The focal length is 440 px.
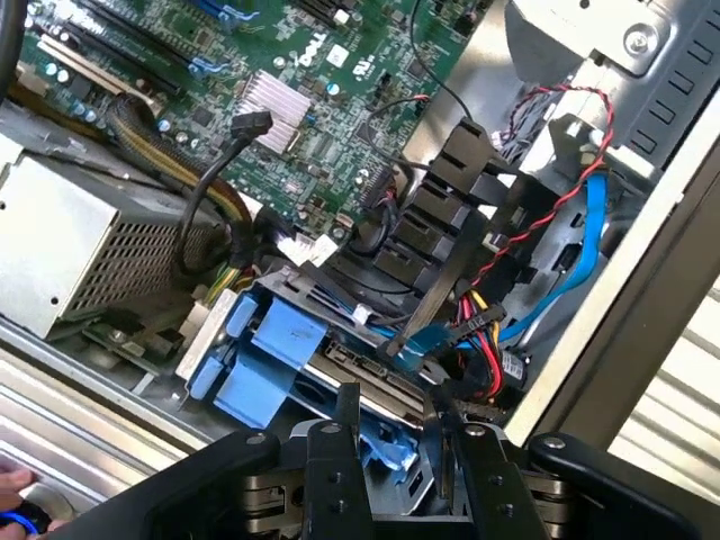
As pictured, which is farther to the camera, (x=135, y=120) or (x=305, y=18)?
(x=305, y=18)

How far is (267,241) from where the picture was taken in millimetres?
277

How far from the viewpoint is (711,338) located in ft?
1.191

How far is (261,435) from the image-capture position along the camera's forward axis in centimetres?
10.5

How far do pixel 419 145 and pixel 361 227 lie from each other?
7.7 cm

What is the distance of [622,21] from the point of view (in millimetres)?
241

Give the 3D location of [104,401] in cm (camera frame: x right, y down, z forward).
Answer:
(-10.6, 5.2, 18.1)

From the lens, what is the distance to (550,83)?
27.8 cm

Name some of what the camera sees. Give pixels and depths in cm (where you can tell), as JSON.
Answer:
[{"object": "disk", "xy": [282, 350], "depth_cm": 19.2}, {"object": "ribbed heat sink", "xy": [276, 107]}, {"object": "motherboard", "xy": [339, 147], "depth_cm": 32.4}]

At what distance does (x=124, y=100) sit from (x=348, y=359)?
189mm

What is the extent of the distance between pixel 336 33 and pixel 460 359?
9.64 inches

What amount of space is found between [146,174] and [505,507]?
12.37 inches

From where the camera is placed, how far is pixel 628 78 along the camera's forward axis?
244 mm

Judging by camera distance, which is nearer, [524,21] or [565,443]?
[565,443]

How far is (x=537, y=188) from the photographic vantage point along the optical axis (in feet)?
0.805

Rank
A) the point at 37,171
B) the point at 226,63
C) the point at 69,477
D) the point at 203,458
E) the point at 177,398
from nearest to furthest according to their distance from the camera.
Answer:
the point at 203,458 < the point at 37,171 < the point at 177,398 < the point at 226,63 < the point at 69,477

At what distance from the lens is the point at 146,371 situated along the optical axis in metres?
0.205

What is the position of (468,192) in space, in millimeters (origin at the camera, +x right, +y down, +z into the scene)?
(62, -47, 253)
